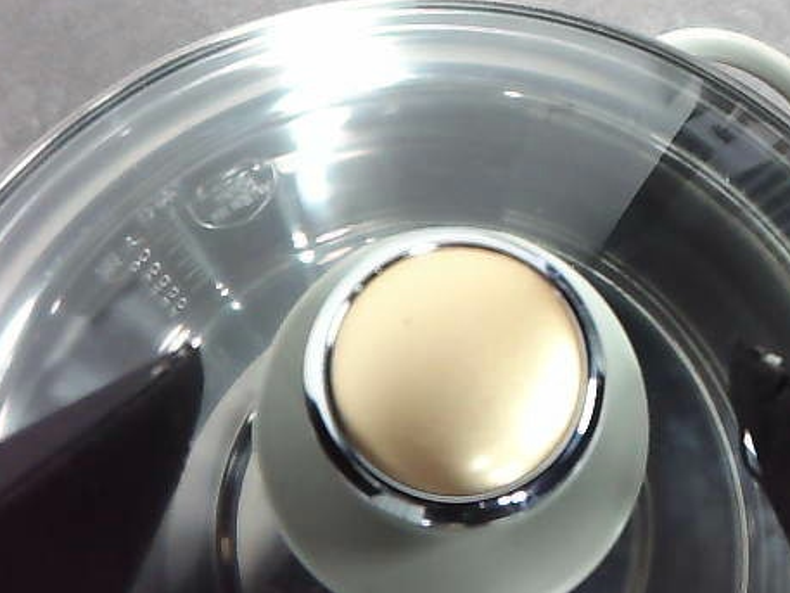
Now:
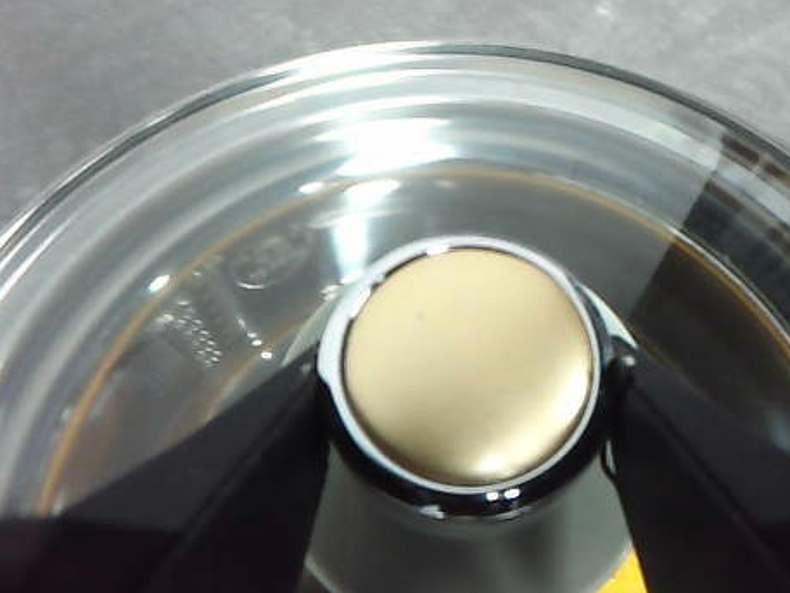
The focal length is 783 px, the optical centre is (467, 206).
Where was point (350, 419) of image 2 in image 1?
moved
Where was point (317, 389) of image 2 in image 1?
on the gripper
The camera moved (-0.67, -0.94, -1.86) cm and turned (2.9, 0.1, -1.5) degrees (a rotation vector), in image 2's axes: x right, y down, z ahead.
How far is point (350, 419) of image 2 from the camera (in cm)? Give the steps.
In image 1: it moved, so can't triangulate
Depth by eye ≈ 10.2 cm
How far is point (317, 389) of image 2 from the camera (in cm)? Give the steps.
In image 1: it moves with the camera, so can't triangulate
Depth by eye ≈ 11.2 cm
